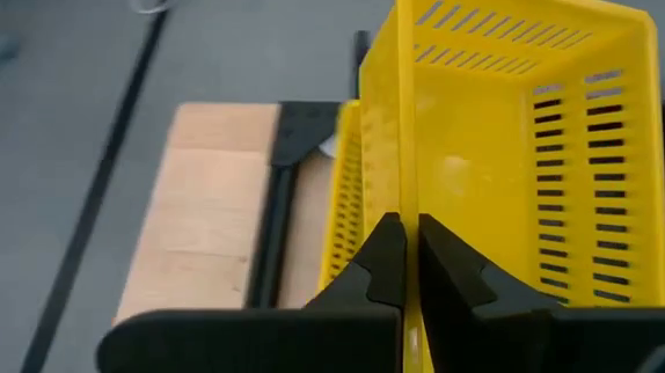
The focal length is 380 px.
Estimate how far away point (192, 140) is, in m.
0.349
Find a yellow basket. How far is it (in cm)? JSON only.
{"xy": [508, 118], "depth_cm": 19.0}
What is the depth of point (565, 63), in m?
0.172
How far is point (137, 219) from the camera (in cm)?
120.1
